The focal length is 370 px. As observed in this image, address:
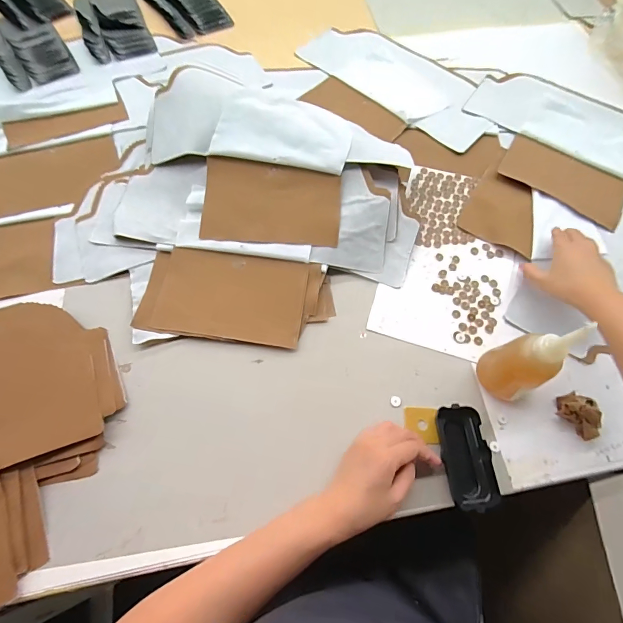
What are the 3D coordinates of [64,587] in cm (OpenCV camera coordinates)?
(-25.5, 28.5, 37.9)

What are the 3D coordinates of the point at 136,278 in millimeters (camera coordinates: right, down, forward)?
(-254, -48, 532)

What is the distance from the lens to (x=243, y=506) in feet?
1.394

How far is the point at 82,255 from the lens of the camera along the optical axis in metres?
0.546

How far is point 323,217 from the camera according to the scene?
1.762ft

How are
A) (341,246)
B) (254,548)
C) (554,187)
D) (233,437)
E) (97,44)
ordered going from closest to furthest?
(254,548), (233,437), (341,246), (554,187), (97,44)

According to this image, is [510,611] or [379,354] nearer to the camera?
[379,354]

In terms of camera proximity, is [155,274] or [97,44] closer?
[155,274]

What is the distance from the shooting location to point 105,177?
1.969 feet

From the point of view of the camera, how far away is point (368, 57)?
2.390 feet

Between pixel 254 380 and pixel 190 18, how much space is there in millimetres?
795

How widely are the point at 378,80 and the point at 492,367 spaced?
57.8cm

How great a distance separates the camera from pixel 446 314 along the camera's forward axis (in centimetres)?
51.8

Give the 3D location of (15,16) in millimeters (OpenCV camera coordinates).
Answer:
(-630, -626, 781)

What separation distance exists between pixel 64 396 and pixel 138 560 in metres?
0.208

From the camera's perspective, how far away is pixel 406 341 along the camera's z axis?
50.2 cm

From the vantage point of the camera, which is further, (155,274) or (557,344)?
(155,274)

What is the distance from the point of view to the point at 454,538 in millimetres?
534

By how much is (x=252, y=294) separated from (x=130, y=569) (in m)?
0.339

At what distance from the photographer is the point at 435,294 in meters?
0.531

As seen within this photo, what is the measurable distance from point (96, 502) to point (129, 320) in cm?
22.1

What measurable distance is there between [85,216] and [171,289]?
20.4 centimetres

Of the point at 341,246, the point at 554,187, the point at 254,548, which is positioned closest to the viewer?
the point at 254,548
